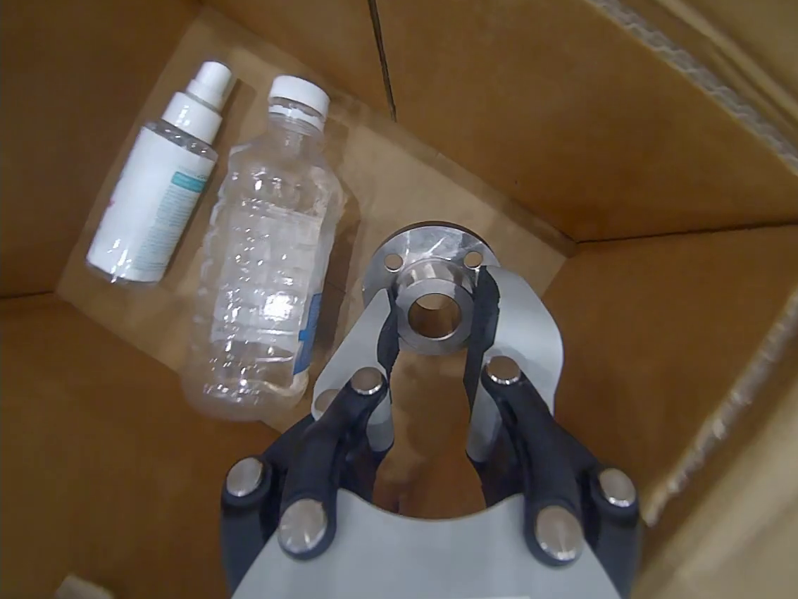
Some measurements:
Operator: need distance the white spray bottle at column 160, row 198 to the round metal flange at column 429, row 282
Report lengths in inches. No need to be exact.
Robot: 7 inches.
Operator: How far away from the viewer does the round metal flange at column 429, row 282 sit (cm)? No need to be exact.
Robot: 13 centimetres.
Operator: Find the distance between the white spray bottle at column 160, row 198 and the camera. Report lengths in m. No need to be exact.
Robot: 0.18 metres.
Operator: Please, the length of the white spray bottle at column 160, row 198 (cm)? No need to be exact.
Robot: 14 centimetres.
